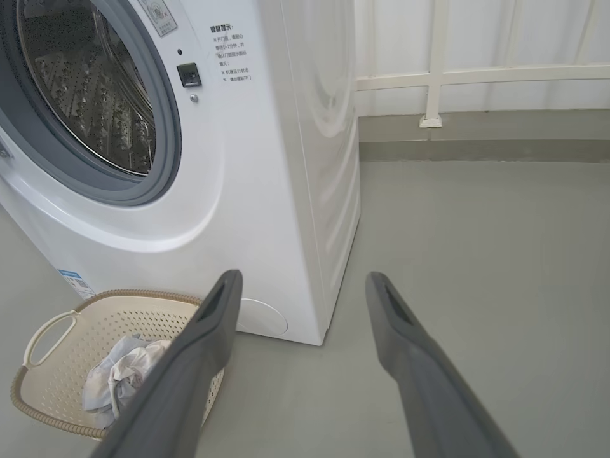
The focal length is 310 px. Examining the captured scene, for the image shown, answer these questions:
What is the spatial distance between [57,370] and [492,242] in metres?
0.838

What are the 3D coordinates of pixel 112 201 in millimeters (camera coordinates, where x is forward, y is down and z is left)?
(457, -41, 285)

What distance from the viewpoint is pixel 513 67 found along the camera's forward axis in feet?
3.002

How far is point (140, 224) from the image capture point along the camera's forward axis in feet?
1.549

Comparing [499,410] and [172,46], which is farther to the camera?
[499,410]

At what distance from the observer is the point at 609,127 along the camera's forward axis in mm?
868

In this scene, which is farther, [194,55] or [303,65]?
[303,65]

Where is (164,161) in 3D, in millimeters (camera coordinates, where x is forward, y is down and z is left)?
(375, -82, 169)

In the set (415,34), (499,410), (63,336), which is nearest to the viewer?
(499,410)

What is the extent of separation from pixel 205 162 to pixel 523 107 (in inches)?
43.42

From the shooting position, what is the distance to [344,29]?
503 millimetres

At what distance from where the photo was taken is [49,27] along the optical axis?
0.441 metres

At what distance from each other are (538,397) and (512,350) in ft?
0.239

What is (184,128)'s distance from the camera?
1.127 feet

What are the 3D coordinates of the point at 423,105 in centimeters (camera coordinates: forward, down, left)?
(105.0, -40.5, -39.2)

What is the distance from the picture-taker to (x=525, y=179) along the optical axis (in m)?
0.851

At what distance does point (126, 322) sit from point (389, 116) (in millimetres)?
1007

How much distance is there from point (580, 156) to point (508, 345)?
27.16 inches

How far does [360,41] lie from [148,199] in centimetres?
85.9

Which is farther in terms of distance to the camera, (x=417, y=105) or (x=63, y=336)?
(x=417, y=105)

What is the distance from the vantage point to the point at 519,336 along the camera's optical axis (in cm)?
50.5

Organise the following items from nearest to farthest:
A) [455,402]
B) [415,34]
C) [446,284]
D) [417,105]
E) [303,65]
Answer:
[455,402] < [303,65] < [446,284] < [415,34] < [417,105]

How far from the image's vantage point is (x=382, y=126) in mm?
1077
